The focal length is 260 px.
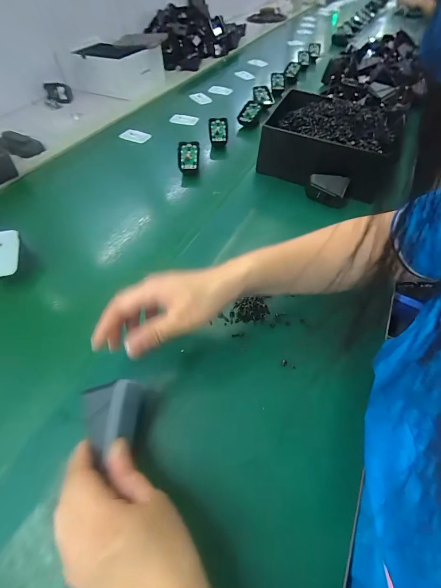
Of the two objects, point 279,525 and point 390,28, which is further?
point 390,28

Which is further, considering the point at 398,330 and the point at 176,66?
the point at 176,66

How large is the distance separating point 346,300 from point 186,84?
0.845m

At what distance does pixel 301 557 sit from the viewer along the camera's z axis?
0.672 feet

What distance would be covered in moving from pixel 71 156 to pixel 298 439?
65.7 cm

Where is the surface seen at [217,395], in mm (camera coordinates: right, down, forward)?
(-3, 120, 311)

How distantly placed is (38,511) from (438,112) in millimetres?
1365

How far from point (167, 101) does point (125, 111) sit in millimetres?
169

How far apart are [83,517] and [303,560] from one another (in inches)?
6.60

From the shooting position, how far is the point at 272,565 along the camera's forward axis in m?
0.201

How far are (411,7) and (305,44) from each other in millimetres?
717

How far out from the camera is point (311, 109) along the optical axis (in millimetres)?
501

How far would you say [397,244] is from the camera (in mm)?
285

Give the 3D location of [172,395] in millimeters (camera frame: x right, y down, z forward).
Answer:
(-54, 116, 301)

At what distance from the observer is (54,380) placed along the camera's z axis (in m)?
0.571

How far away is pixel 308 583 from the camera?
19.4 cm

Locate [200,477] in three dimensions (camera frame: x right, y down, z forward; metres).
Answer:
(-0.019, 0.174, 0.250)

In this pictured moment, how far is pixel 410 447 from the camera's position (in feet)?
0.558

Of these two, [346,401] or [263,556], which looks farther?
[346,401]

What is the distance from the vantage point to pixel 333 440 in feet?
0.911

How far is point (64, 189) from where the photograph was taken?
1.913 ft

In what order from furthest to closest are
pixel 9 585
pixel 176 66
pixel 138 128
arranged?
pixel 176 66 → pixel 138 128 → pixel 9 585

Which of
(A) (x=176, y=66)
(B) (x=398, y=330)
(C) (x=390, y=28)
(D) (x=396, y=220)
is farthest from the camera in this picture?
(C) (x=390, y=28)
